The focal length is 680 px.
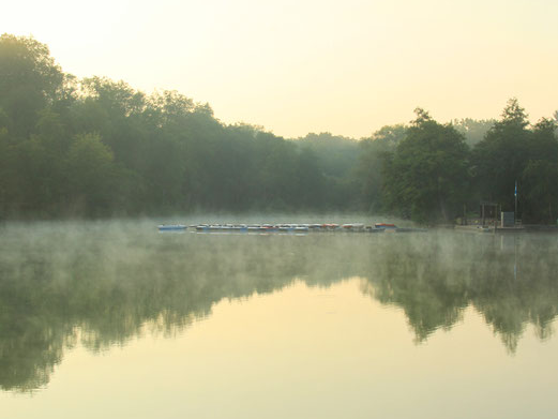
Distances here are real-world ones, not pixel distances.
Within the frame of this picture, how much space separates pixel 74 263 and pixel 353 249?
15.0 m

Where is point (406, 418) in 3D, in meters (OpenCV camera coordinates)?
(1.60, 2.62, 8.53)

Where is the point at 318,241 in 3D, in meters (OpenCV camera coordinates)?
(2.50, 2.02, 42.88)

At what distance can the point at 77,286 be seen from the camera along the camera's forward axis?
2049cm

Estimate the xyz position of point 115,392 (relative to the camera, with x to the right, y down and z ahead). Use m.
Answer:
(-2.31, 2.58, 9.64)

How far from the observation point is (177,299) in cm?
1775

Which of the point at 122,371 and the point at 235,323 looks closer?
the point at 122,371

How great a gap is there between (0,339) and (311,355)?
6.06m

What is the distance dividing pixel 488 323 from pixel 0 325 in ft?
34.2

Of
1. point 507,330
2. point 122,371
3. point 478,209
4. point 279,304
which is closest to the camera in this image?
point 122,371

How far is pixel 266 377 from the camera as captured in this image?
10411mm

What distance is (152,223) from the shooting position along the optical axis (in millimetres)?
73976

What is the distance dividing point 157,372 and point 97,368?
106 centimetres

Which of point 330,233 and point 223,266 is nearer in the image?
point 223,266

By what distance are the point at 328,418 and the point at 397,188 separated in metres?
59.3

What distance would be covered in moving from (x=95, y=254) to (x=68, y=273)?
847 cm

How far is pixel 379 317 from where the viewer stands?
50.6ft

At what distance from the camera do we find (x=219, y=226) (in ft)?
198

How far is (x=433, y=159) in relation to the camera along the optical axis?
205 feet

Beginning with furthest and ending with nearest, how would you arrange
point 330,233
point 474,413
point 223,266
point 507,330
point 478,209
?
point 478,209
point 330,233
point 223,266
point 507,330
point 474,413

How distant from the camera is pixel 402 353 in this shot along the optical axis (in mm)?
11930

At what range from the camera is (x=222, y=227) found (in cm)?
5928

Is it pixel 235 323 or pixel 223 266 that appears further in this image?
pixel 223 266
